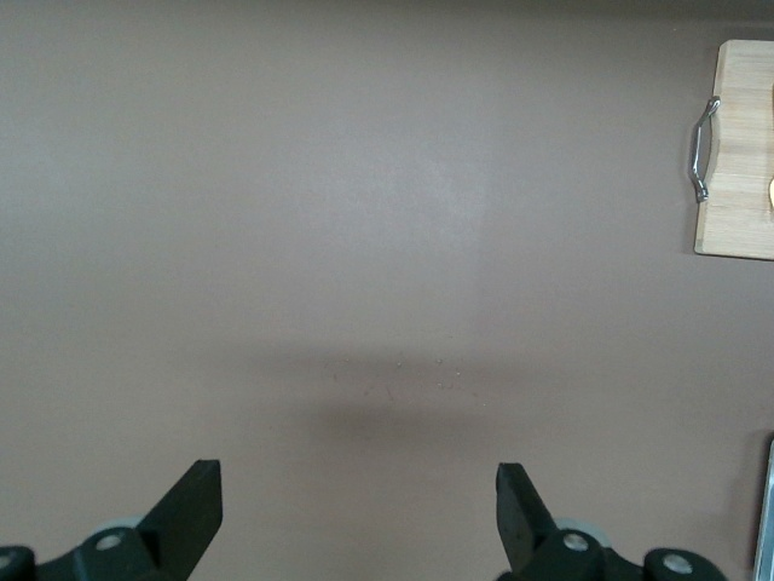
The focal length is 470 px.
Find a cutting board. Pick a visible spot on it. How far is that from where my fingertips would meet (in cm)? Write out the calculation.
Where the fingertips would meet: at (361, 473), depth: about 16.4 cm
Cutting board: at (734, 212), depth: about 53.2 cm
Ahead = object depth - fingertip depth = 53.2 - 16.4 = 36.8 cm
Right of the fingertips: about 40.4 cm
Down from the fingertips: about -15.8 cm
Distance = sqrt(ahead^2 + right^2 + down^2) = sqrt(36.8^2 + 40.4^2 + (-15.8)^2) = 56.9 cm
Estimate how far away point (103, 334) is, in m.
0.583
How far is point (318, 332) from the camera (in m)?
0.572
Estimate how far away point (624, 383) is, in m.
0.564
